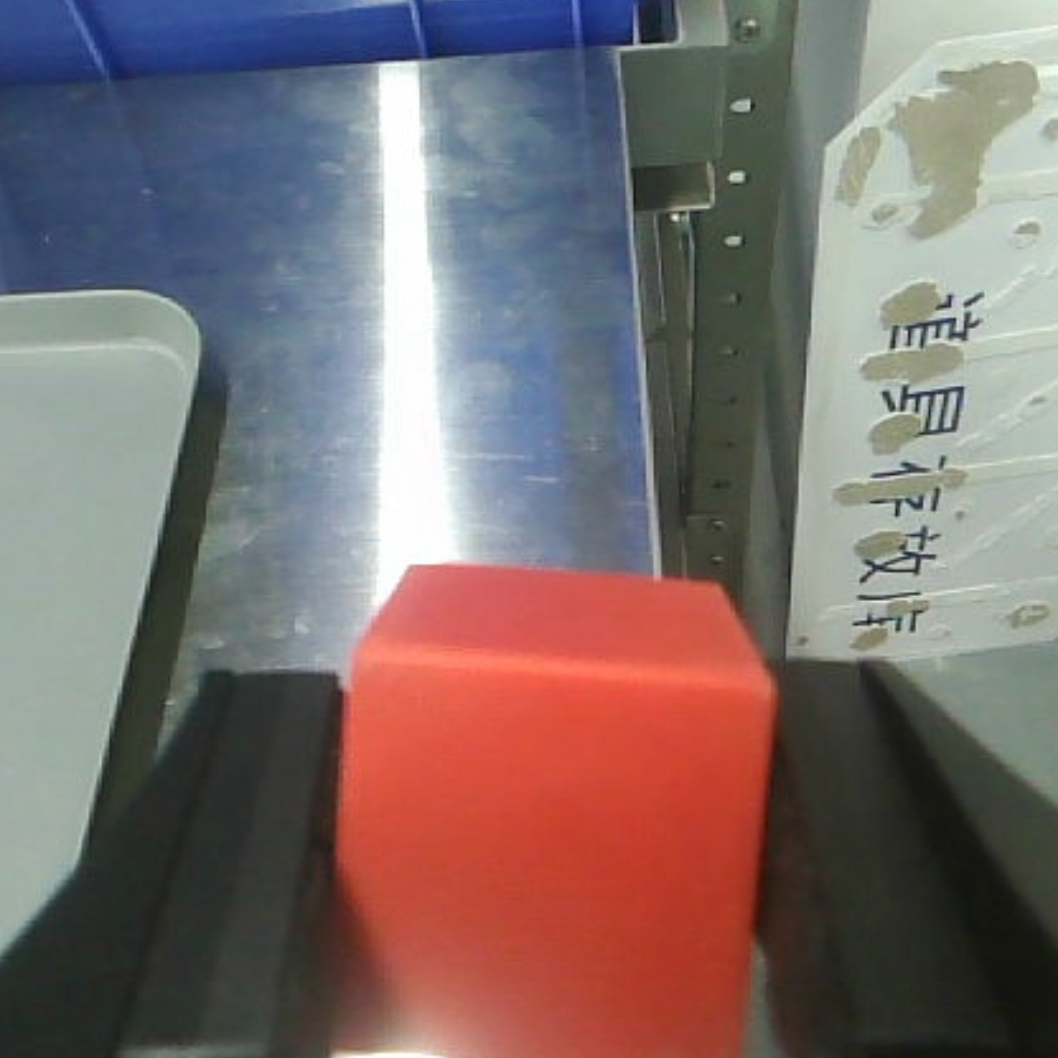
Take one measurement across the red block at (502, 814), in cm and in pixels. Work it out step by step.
Physical span ≈ 3.2 cm
Edges: (338, 805), (765, 829)
Apparent span = √((765 - 338)² + (829 - 805)²) = 428 px
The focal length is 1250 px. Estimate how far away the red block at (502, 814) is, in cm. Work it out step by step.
Depth = focal length × physical span / apparent span = 1250 × 3.2 / 428 = 9.3 cm
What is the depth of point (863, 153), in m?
0.776
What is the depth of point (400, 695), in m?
0.092
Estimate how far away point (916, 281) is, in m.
0.853
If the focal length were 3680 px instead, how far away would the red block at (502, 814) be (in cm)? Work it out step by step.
Depth = focal length × physical span / apparent span = 3680 × 3.2 / 428 = 27.5 cm
